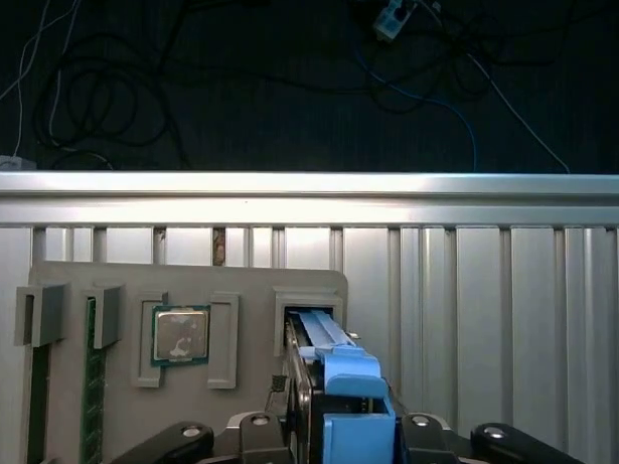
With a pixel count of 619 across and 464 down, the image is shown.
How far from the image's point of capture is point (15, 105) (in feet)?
3.499

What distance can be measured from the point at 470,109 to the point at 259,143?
23.53 inches

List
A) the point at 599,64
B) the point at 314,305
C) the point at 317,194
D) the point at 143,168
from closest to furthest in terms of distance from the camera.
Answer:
the point at 314,305 → the point at 317,194 → the point at 143,168 → the point at 599,64

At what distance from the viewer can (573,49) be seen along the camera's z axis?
3.751 ft

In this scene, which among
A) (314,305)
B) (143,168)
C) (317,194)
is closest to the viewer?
(314,305)

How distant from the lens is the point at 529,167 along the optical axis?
1.121 metres

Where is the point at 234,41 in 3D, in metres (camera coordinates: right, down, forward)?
(-0.206, -0.518, 1.084)

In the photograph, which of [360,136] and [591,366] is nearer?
[591,366]

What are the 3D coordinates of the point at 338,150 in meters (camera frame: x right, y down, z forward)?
(0.079, -0.222, 1.092)

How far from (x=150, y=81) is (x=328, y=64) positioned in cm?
48.6

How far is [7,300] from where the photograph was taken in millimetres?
257

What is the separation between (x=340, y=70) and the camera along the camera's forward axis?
1.100 meters

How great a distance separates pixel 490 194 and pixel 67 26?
1242 millimetres

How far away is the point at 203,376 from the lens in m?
0.254

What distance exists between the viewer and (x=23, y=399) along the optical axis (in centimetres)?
24.5

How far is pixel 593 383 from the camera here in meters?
0.276

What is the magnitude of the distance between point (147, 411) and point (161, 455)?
0.190 m

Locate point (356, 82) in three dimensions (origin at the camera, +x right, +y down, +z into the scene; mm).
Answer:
(130, -413, 1102)

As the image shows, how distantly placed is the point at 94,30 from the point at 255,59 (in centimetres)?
44.6

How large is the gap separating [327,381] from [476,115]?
1.171 m

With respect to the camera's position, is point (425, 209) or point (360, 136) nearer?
point (425, 209)

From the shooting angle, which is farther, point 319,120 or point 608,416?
point 319,120

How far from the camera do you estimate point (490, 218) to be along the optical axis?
277mm
